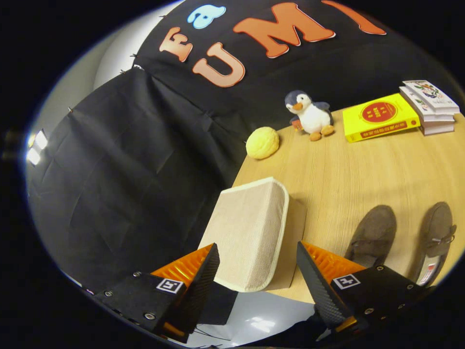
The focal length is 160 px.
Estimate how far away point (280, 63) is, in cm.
57.1
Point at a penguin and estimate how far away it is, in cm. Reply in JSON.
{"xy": [310, 115], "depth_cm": 52.9}
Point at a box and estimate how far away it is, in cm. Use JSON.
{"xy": [250, 232], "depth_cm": 28.1}
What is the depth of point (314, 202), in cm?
41.2
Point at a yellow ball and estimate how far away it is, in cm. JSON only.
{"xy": [262, 142], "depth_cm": 69.5}
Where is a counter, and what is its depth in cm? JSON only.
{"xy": [376, 169], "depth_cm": 32.9}
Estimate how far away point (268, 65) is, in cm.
60.5
